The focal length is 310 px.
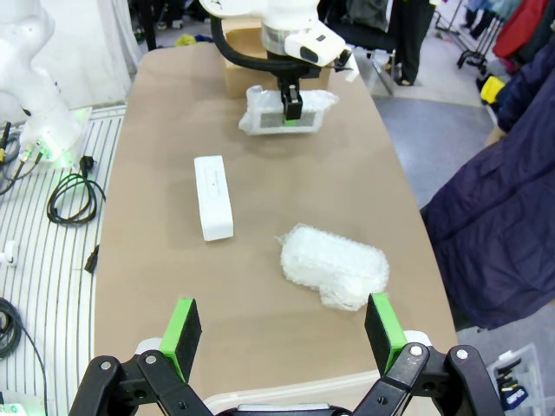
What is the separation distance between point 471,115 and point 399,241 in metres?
2.364

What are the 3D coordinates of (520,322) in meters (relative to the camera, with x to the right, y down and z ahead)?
(1.400, 0.618, 1.365)

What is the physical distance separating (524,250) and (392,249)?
0.256 m

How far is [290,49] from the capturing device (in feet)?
1.406

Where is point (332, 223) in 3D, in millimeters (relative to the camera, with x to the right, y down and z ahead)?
(95, 13, 549)

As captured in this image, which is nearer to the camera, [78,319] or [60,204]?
[78,319]

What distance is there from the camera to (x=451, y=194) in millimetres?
634

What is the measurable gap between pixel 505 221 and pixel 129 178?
718 millimetres

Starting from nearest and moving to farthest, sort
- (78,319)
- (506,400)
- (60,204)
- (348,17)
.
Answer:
(78,319) < (60,204) < (506,400) < (348,17)

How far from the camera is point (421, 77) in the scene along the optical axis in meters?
2.392

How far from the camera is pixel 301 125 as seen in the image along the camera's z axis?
0.621 meters

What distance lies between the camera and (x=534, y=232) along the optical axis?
419mm

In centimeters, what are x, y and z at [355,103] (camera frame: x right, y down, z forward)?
(18.6, -27.1, 71.7)

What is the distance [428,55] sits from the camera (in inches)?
104.38

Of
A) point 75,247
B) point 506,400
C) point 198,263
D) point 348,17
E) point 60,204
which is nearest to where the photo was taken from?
point 198,263

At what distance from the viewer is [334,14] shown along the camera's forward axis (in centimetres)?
194.7

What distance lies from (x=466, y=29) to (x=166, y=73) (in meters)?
4.233

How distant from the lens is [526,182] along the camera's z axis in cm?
43.3

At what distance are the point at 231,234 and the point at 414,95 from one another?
2.303 meters

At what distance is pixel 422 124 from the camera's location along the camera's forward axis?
2060 millimetres

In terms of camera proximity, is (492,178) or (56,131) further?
(56,131)

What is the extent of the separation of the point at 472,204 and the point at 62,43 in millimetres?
2058

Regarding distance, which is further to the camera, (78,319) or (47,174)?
(47,174)
